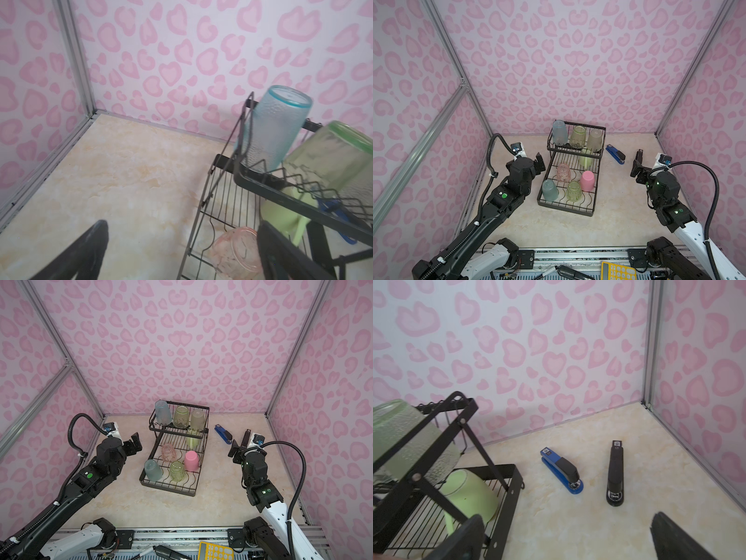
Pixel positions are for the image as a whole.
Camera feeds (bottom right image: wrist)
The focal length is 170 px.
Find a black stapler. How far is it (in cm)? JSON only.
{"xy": [615, 474], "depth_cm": 34.1}
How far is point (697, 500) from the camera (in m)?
0.33
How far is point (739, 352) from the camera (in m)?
0.31
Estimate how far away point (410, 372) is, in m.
0.48
